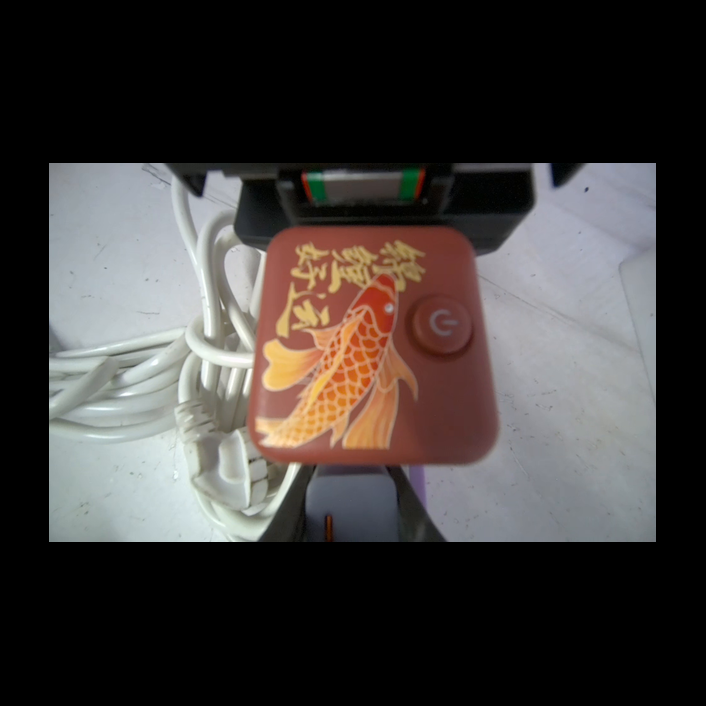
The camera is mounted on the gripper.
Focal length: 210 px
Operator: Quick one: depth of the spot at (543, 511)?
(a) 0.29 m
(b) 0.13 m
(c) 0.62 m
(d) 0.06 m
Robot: b
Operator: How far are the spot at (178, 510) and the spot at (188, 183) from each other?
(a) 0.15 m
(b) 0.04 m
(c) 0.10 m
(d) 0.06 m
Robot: a
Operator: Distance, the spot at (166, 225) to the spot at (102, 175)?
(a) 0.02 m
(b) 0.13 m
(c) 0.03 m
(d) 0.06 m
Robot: d
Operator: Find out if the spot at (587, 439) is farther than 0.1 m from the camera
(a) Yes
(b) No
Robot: a
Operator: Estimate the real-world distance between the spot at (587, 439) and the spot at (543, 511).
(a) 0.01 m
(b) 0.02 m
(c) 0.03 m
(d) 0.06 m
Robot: d
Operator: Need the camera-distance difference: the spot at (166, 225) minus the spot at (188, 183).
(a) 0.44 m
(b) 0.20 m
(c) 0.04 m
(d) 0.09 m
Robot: d
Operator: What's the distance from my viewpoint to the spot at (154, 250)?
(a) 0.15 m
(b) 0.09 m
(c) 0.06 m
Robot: a
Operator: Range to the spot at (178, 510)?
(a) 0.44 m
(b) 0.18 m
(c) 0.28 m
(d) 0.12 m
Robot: d
